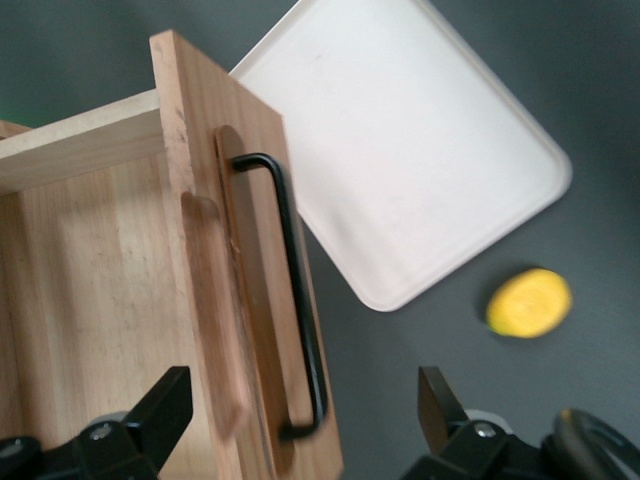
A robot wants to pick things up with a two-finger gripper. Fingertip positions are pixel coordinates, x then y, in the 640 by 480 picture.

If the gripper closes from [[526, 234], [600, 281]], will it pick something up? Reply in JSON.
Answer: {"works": false, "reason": "misses"}

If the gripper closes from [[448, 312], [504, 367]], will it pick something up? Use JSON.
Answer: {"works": false, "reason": "misses"}

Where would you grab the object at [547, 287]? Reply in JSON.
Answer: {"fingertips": [[498, 276], [551, 330]]}

